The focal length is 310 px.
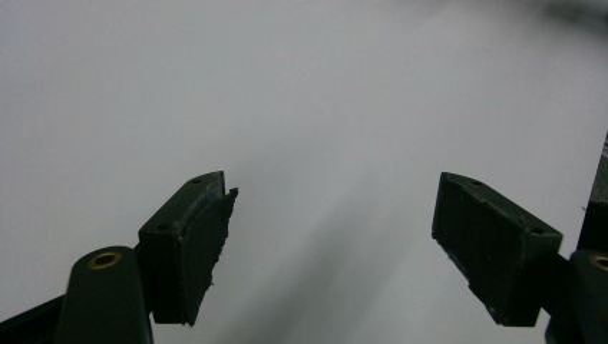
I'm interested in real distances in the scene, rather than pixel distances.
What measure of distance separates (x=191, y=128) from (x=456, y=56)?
23.5cm

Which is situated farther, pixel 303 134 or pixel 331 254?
pixel 303 134

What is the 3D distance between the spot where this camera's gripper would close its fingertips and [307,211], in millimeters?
70

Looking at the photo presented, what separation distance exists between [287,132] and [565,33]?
320 millimetres

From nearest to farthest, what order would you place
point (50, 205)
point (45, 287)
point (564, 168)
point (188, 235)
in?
point (188, 235), point (45, 287), point (50, 205), point (564, 168)

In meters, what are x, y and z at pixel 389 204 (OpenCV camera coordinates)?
(0.052, 0.020, 0.189)

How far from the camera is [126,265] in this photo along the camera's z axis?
0.06 metres

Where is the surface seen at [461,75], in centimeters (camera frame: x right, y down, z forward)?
(13.4, -8.3, 26.4)

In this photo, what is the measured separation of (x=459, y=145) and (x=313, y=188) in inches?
4.47

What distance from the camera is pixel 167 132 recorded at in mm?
201

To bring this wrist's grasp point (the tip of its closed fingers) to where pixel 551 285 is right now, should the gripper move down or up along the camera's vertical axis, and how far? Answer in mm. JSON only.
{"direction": "down", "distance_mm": 18}

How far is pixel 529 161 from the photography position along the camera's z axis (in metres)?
0.22

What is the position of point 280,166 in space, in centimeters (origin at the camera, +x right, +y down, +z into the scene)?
(-1.5, -0.3, 19.6)

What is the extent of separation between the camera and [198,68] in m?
0.24

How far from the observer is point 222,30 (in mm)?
264

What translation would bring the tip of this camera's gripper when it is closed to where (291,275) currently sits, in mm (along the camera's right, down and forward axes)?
(-16, 46, 47)

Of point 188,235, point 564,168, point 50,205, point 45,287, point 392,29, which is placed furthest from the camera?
point 392,29

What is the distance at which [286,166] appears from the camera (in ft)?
0.64

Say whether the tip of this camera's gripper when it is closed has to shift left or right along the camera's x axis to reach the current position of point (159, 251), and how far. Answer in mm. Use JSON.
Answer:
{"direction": "left", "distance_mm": 41}

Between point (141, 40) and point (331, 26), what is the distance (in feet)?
0.53

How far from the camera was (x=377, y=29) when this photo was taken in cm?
28.7

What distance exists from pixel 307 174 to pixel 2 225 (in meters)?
0.16

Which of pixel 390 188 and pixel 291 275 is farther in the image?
pixel 390 188

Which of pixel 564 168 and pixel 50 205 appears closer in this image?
pixel 50 205

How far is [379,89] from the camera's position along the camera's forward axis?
243 millimetres

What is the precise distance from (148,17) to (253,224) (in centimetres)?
21.1

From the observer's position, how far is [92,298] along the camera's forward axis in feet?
0.18
